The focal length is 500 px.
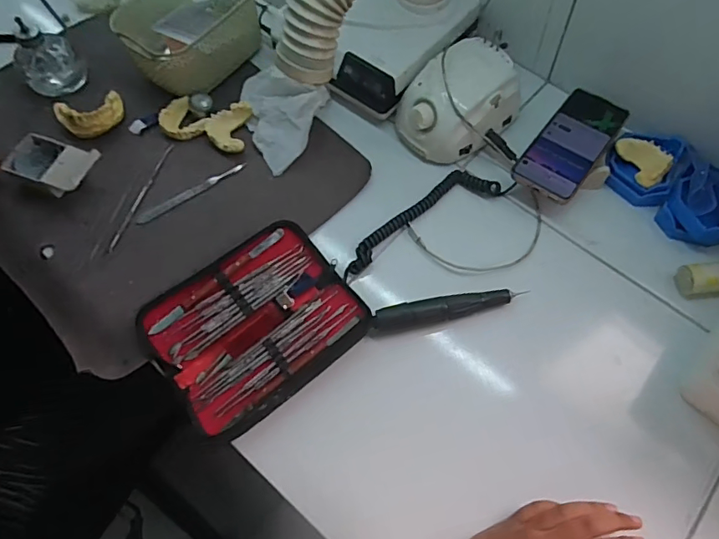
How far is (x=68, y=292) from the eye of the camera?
1.866 feet

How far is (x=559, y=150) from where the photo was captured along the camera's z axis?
557 mm

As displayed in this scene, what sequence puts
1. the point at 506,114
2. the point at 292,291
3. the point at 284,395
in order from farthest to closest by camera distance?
the point at 506,114 > the point at 292,291 > the point at 284,395

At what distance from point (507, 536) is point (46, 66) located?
2.482 ft

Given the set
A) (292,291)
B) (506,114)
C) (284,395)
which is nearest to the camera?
(284,395)

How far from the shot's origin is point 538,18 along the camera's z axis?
0.583 m

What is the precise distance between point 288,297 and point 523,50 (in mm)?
435

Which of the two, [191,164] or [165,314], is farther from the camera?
[191,164]

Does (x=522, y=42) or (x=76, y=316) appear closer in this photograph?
(x=76, y=316)

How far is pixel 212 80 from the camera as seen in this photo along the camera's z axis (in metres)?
0.664

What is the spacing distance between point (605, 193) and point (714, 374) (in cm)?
25.9

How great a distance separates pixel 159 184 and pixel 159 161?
0.034m

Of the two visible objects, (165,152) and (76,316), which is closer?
(76,316)

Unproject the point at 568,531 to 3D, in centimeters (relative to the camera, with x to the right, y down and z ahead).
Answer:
(16.5, 20.7, 37.4)

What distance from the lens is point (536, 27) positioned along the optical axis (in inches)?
23.36

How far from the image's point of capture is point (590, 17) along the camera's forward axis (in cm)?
56.7

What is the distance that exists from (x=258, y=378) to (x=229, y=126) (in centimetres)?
32.3

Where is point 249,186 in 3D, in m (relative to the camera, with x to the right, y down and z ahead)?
(-0.127, -0.098, 0.608)

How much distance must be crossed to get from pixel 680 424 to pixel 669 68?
1.533 ft

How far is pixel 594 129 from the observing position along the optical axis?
1.843 ft

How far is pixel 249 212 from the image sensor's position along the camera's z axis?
1.951 feet

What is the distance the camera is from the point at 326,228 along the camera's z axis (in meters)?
0.582

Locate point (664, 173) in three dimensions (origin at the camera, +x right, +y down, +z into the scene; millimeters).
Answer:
(351, -111, 541)
